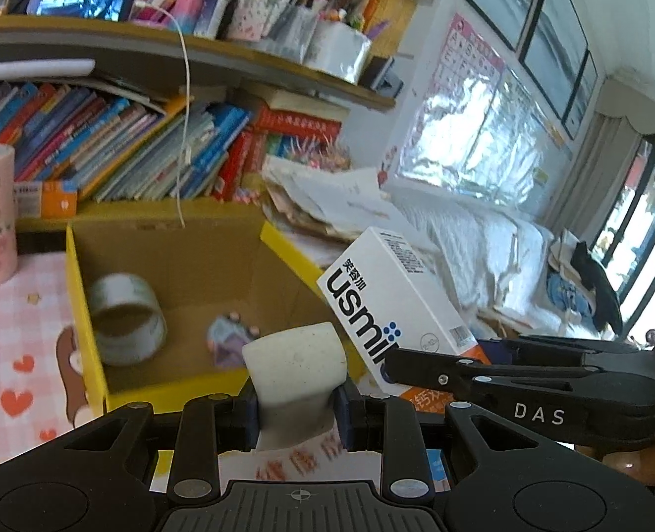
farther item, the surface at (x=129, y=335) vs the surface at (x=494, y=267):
surface at (x=494, y=267)
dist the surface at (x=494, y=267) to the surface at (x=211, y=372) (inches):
60.7
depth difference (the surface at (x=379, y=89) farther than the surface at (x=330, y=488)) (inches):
25.3
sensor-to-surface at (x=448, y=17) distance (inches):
40.7
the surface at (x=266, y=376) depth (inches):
4.8
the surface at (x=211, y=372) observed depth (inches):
14.3
